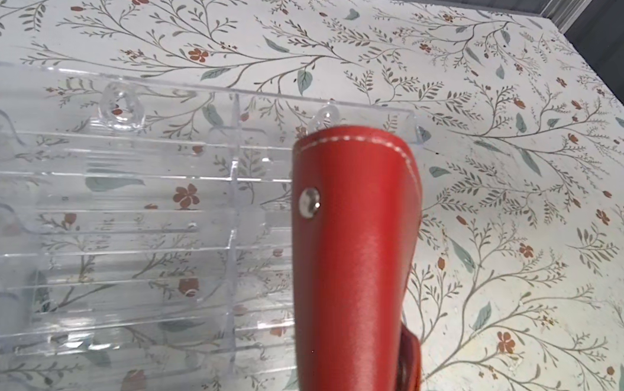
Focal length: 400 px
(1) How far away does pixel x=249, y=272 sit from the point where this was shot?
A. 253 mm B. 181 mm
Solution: A
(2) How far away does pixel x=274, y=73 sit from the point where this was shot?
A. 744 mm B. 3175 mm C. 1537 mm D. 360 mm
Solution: D
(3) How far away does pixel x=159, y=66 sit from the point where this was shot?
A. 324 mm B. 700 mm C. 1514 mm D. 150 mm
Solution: A
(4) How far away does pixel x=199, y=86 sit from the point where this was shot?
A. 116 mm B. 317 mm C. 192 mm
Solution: B
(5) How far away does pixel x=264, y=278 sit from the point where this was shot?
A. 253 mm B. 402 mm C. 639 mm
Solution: A
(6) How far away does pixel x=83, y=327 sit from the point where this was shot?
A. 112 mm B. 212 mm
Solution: B
